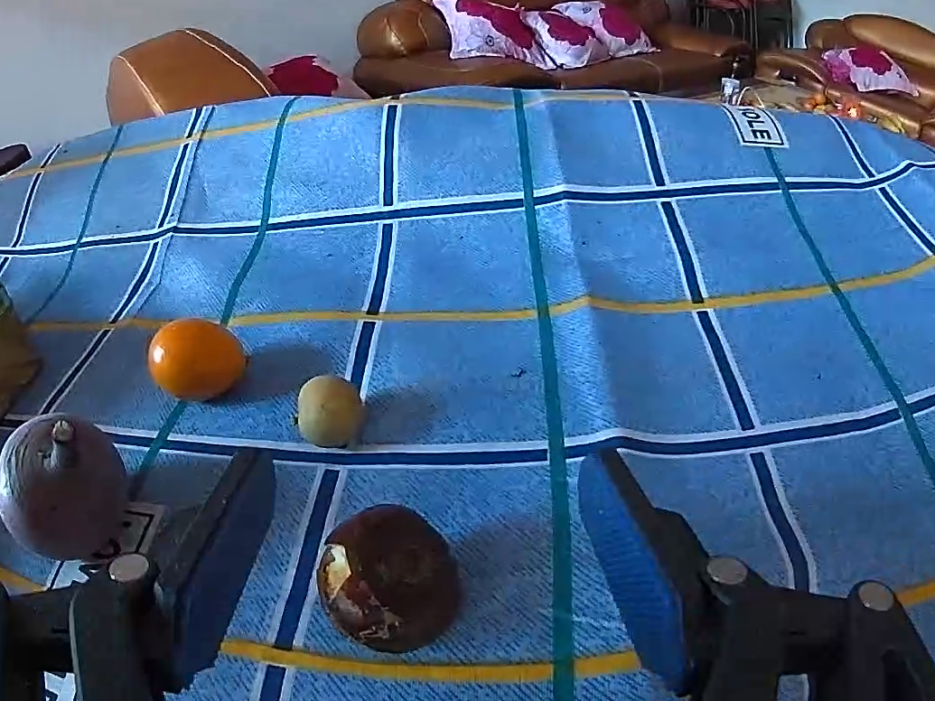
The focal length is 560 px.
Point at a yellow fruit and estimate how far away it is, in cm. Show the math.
Position in the image: (330, 409)
Opposite edges: (328, 448), (332, 374)
Span in the image = √((332 - 328)² + (448 - 374)²) = 74 px
Physical span ≈ 2.6 cm
Distance from the camera = focal length · physical span / span in the image = 560 · 2.6 / 74 = 19.7 cm
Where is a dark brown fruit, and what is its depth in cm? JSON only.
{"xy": [388, 578], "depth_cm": 12.7}
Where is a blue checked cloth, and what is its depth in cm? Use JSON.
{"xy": [689, 305], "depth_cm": 23.5}
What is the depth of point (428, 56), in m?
2.185
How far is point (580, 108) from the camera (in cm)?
31.1
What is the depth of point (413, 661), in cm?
12.9
